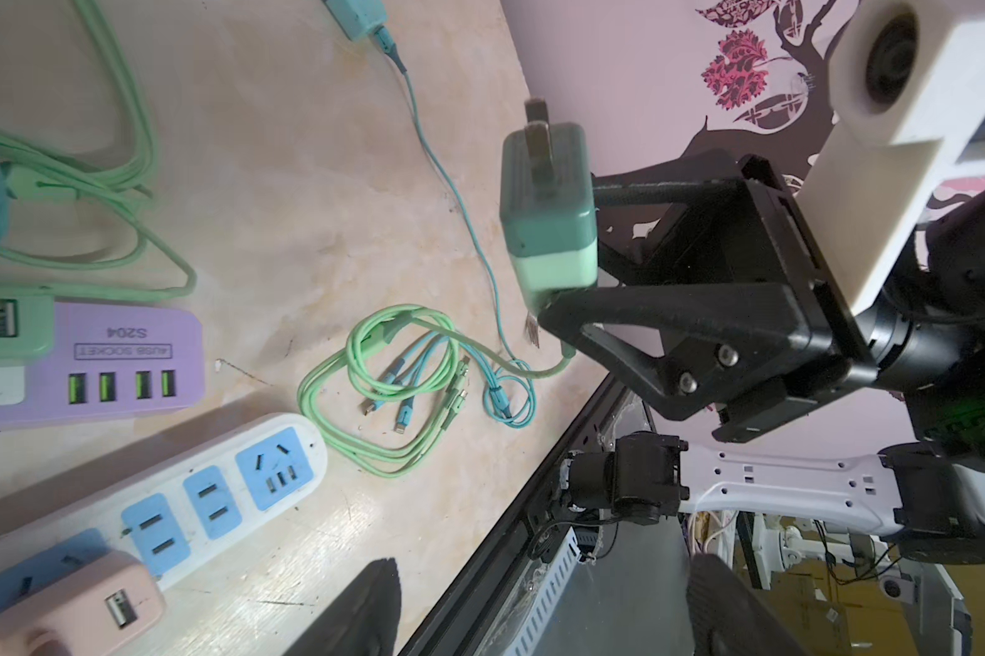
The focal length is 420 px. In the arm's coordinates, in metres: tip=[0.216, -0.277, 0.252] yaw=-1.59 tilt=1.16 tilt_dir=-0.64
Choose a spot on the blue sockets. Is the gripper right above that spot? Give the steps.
Blue sockets: pixel (275, 466)
Spot straight below the gripper: (194, 551)
Error right in the image ≈ 0.028 m
Error up in the image ≈ 0.042 m
Image right, in the arm's axes = (cos(yaw), sin(yaw)) = (cos(-1.59), sin(-1.59)) = (-0.019, -1.000)
Image up, in the arm's axes = (-sin(yaw), cos(yaw)) = (1.000, -0.019)
Move = error right * image right + error up * image up = 0.028 * (-0.019, -1.000) + 0.042 * (1.000, -0.019) = (0.041, -0.029) m
Target = tip + move = (0.216, -0.277) + (0.041, -0.029) = (0.257, -0.306) m
Distance to move = sqrt(0.041^2 + (-0.029)^2) = 0.050 m
Lined up (within 0.02 m)? 0.050 >= 0.02, so no
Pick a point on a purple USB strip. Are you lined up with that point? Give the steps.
Purple USB strip: pixel (128, 356)
Spot straight below the gripper: (194, 551)
Error right in the image ≈ -0.049 m
Error up in the image ≈ 0.082 m
Image right, in the arm's axes = (cos(yaw), sin(yaw)) = (cos(-1.59), sin(-1.59)) = (-0.019, -1.000)
Image up, in the arm's axes = (-sin(yaw), cos(yaw)) = (1.000, -0.019)
Move = error right * image right + error up * image up = -0.049 * (-0.019, -1.000) + 0.082 * (1.000, -0.019) = (0.083, 0.047) m
Target = tip + move = (0.216, -0.277) + (0.083, 0.047) = (0.299, -0.230) m
Distance to move = sqrt(0.083^2 + 0.047^2) = 0.095 m
Lined up (within 0.02 m)? 0.095 >= 0.02, so no
